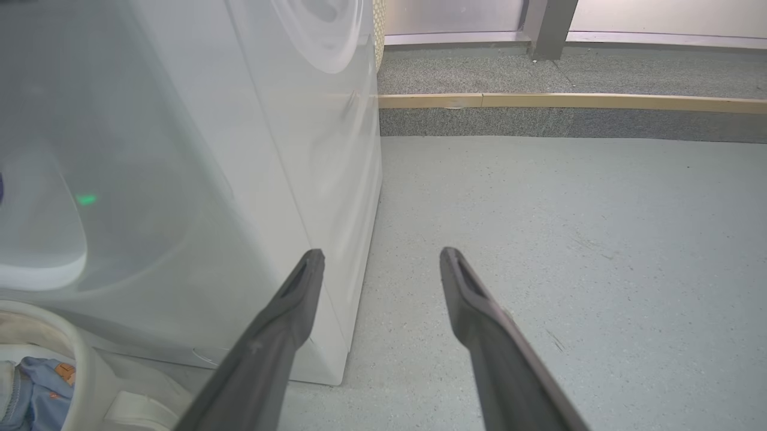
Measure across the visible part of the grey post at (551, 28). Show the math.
Real size ≈ 13.0 cm
Edges: (524, 23), (567, 32)
Apparent size = √((567 - 524)² + (32 - 23)²) = 44 px
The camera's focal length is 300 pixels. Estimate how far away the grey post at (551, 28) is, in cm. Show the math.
Depth = focal length × real size / apparent size = 300 × 13.0 / 44 = 88.6 cm
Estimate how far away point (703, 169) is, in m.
0.69
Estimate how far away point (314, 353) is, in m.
0.30
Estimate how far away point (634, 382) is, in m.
0.39
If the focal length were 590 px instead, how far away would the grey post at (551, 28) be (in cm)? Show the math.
Depth = focal length × real size / apparent size = 590 × 13.0 / 44 = 174.3 cm
